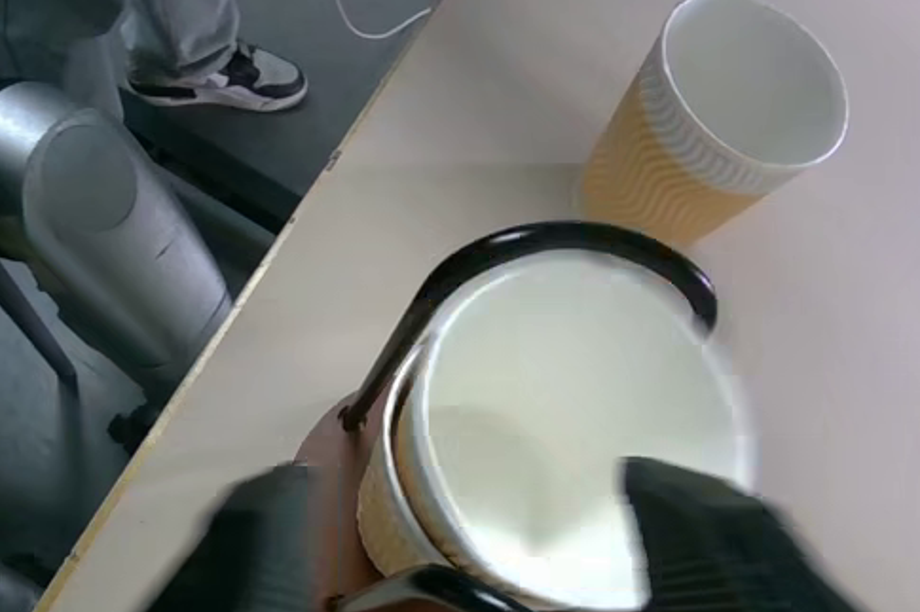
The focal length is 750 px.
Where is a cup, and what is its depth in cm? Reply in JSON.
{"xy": [733, 107], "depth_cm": 27.6}
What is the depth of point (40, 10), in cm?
74.7
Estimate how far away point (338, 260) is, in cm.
28.1
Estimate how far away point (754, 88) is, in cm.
27.0
